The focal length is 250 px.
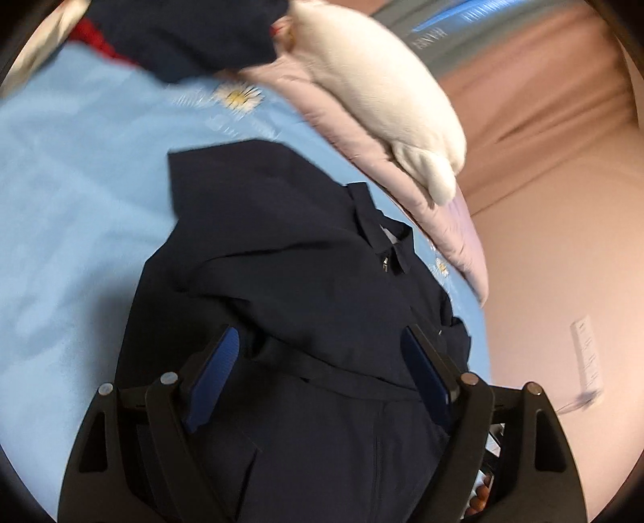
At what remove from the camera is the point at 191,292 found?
16.7 centimetres

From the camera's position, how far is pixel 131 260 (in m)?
0.143

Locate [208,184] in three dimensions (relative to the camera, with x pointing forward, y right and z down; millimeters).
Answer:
(205, -107, -74)

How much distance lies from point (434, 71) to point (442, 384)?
3.748ft

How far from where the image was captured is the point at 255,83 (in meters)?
0.316

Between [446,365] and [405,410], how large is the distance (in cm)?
25.3

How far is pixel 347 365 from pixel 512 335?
110.2 cm

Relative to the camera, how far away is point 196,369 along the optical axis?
0.075 metres

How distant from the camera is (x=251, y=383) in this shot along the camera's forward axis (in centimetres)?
17.0

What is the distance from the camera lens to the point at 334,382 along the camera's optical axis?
21.6 centimetres

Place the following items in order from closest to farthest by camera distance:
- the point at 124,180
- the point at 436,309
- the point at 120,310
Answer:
1. the point at 120,310
2. the point at 124,180
3. the point at 436,309

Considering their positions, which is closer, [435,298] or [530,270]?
[435,298]

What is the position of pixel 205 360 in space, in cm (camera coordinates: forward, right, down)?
(8.0, -4.4, 3.6)

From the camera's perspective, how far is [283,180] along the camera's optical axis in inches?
11.09

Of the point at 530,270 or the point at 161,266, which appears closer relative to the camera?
the point at 161,266

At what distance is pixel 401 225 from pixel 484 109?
934mm

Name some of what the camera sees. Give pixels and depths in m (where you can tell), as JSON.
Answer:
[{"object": "white fluffy blanket", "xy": [382, 88], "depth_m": 0.348}, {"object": "dark navy zip jacket", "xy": [305, 290]}, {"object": "light blue floral bedsheet", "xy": [72, 193]}, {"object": "pink duvet", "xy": [442, 217], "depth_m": 0.578}]

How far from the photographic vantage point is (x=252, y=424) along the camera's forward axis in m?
0.153
